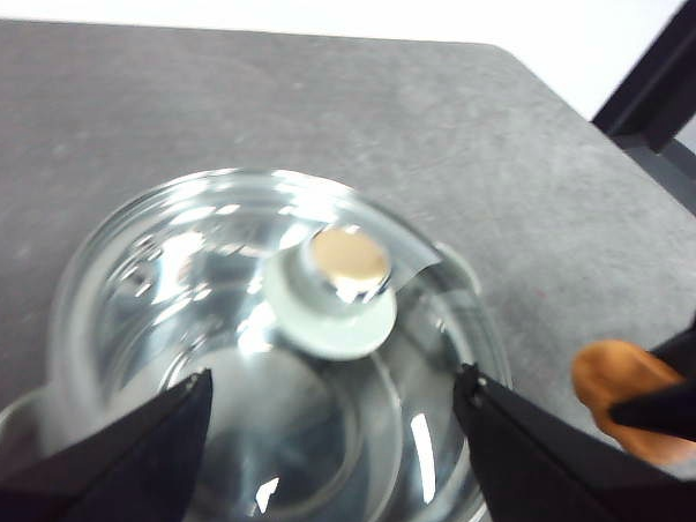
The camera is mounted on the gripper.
The lateral and vertical move bringing the gripper in line with the held potato at (621,387) is 13.8 cm right and 6.7 cm down.
The left-right offset of the green knob at (332,290) with respect to the end effector is 0.1 cm left.
The picture puts the held potato at (621,387) at a depth of 25.5 cm.
For the fingertips to be even with the green knob at (332,290), the arm must advance 9.9 cm.
